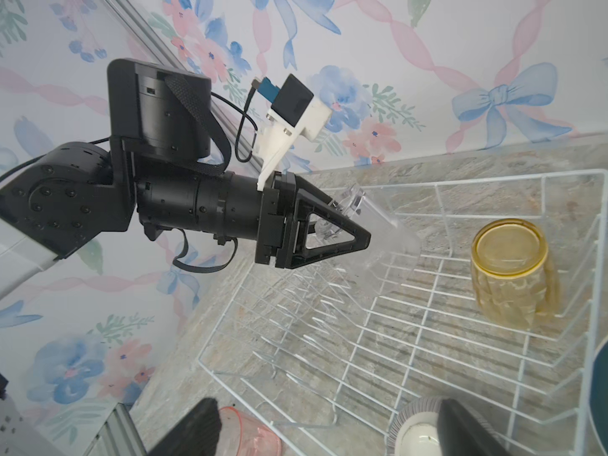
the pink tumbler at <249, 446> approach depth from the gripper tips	0.151 meters
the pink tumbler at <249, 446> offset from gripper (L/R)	left by 0.093 meters
